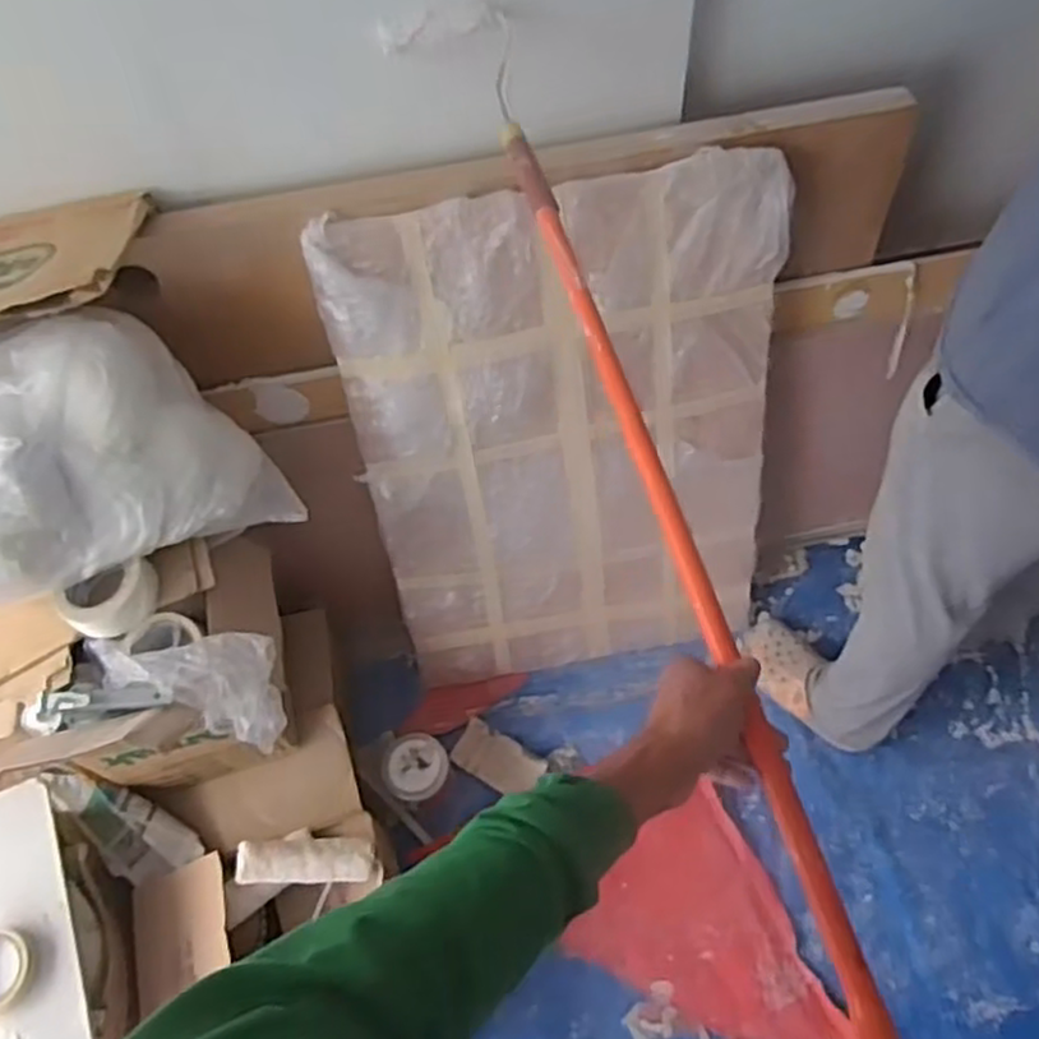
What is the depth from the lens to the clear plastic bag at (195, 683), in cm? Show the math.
Edges: (91, 652), (274, 642)
True size across the view ≈ 22.6 cm
Apparent size = √((274 - 91)² + (652 - 642)²) = 183 px
Focal length ≈ 880 px
Depth = focal length · true size / apparent size = 880 · 22.6 / 183 = 108.7 cm
